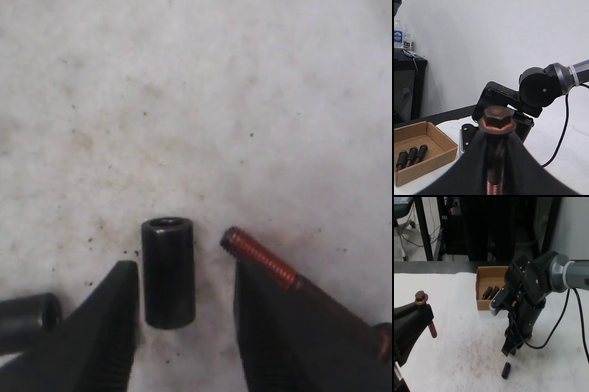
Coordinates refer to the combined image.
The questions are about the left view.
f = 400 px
Tell me how far it is between the sleeve at (168, 272) and the loose bolt at (305, 289).
~4.8 cm
please estimate depth for the point at (96, 231)
Roughly 14.5 cm.
Tell me how far it is between the point at (361, 192) and the point at (283, 113).
~4.1 cm
Determine the distance from the point at (336, 80) to the point at (96, 231).
That's roughly 10.0 cm.
How far off is the sleeve at (168, 272) from whoever took this picture?
About 13.3 cm.
Order the point at (285, 326) and the point at (361, 192) by distance to the camera: which is closest?
Going with the point at (285, 326).
